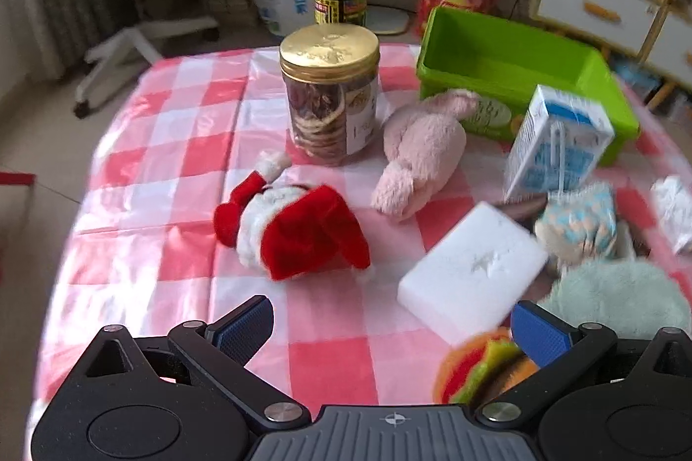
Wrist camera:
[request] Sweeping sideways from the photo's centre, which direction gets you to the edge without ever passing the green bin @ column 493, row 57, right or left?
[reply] left
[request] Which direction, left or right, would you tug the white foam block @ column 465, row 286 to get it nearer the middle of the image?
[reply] left
